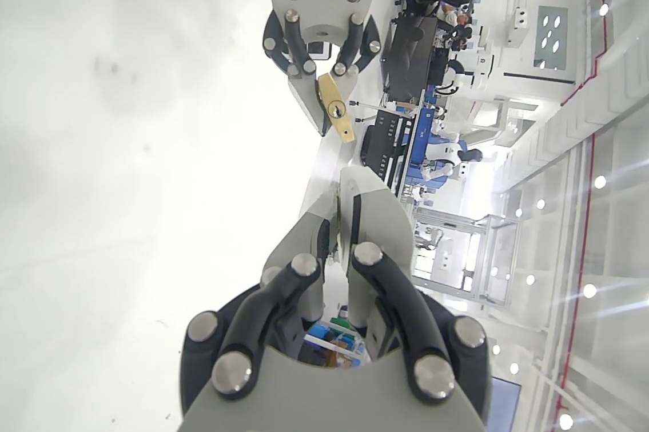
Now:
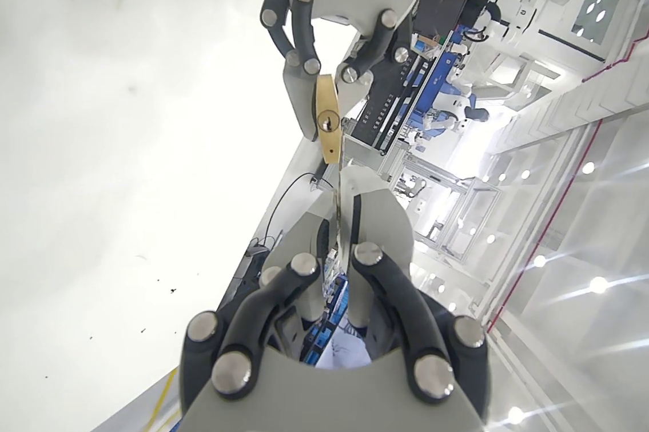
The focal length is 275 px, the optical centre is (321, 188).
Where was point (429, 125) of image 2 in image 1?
[429, 176]
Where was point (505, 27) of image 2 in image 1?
[471, 76]
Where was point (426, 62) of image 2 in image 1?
[409, 120]
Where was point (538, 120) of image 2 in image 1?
[533, 150]
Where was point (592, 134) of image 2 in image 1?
[590, 149]
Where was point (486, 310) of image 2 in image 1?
[553, 362]
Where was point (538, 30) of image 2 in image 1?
[503, 73]
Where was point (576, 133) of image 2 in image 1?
[575, 153]
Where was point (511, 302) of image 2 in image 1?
[576, 345]
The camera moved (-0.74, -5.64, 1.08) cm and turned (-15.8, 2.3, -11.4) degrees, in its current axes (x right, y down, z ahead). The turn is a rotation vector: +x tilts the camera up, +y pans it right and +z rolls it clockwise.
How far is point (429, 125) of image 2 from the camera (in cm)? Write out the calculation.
Same point in image 1: (429, 176)
Lens distortion: small
Without the rotation = (429, 176) rotated by (15.8, -2.3, 11.4) degrees = (428, 120)
Parallax in y = 120 − 125 = -5 px, too small to triangulate
Depth by eye ≈ 291.5 cm
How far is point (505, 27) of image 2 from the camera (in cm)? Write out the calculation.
Same point in image 1: (471, 76)
Lens distortion: too large to triangulate
Depth by eye ≈ 289.4 cm
